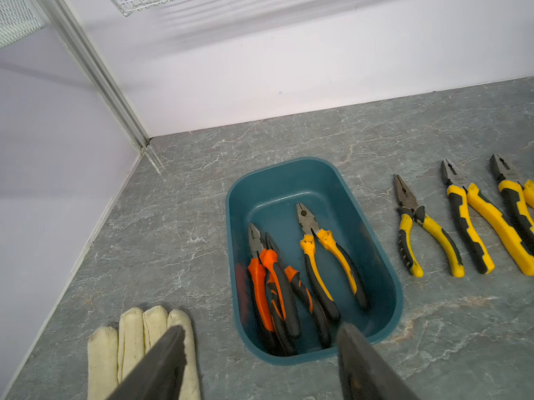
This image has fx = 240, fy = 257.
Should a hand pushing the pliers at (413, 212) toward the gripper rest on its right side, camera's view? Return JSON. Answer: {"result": "yes"}
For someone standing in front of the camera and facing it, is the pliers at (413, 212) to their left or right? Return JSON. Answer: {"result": "left"}
